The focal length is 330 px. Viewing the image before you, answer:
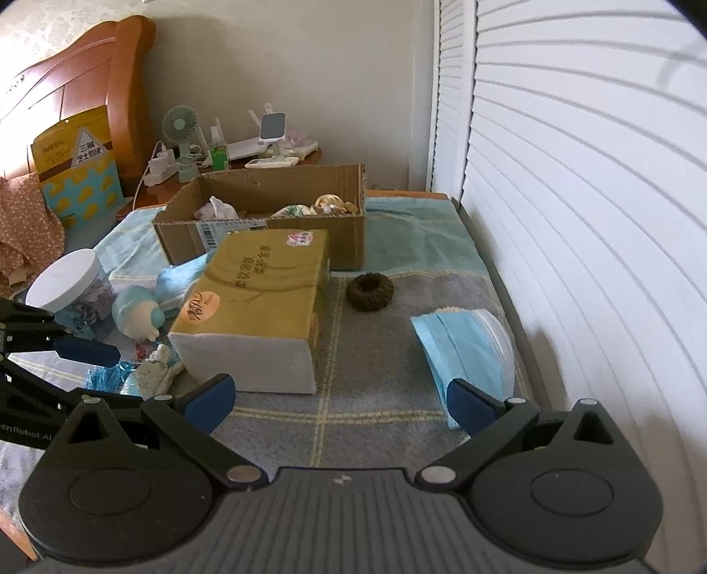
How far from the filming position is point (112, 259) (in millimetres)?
391

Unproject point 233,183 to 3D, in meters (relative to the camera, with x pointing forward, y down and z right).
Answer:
(0.406, -0.162, -0.148)

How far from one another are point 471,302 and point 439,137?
0.682m

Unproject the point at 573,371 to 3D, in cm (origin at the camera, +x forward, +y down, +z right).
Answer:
(18.8, 4.7, 16.2)

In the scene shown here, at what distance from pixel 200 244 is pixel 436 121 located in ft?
2.500

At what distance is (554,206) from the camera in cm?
21.6

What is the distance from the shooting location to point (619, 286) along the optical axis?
0.466 feet

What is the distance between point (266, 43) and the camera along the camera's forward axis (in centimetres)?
72.5

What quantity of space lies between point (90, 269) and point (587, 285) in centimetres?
41.3

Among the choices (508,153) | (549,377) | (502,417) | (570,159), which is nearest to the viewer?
(502,417)

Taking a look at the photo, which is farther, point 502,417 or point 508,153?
point 508,153

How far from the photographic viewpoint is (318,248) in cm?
26.0

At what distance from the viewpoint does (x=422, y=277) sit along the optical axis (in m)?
0.313

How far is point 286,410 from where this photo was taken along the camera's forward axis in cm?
21.8

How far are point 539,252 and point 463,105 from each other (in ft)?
0.971

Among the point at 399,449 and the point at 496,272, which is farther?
the point at 496,272

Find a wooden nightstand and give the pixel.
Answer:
(239, 168)

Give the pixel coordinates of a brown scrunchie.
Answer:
(370, 292)

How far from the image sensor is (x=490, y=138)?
0.339 metres
